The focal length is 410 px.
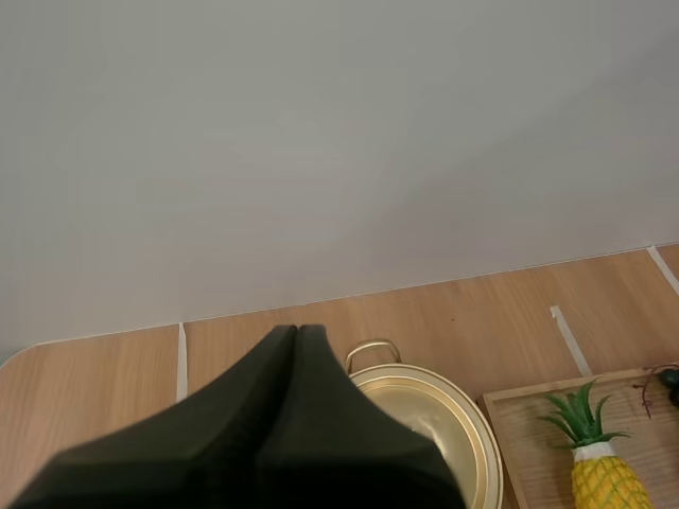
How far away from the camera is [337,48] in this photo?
0.823ft

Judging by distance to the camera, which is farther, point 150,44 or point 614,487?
point 614,487

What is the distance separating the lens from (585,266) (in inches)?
21.10

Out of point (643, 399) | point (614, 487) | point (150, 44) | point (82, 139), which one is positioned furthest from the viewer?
point (643, 399)

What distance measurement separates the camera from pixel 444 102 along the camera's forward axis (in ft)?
0.97

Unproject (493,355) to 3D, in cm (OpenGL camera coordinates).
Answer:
(16.9, -11.8, -47.4)

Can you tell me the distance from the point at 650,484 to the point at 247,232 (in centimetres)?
45.0

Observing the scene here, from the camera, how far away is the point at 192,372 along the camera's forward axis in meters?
0.47

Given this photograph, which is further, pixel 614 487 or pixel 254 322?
pixel 254 322

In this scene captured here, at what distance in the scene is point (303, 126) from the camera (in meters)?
0.29

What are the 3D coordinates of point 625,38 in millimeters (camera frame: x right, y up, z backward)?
(190, 147, -279)

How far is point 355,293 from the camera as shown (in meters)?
0.52

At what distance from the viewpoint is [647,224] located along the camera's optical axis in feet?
1.63

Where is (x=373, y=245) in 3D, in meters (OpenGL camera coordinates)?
(0.028, 0.008, -0.436)

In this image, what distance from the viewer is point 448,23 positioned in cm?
24.9

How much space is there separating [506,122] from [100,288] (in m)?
0.41

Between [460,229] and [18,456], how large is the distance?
1.703ft

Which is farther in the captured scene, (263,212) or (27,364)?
(27,364)

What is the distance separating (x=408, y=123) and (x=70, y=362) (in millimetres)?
469

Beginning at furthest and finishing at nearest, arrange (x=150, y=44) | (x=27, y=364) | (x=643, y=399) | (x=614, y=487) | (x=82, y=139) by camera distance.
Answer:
(x=27, y=364), (x=643, y=399), (x=614, y=487), (x=82, y=139), (x=150, y=44)

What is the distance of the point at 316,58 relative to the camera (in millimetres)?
254

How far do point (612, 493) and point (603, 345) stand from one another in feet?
0.60

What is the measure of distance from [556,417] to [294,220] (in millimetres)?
337
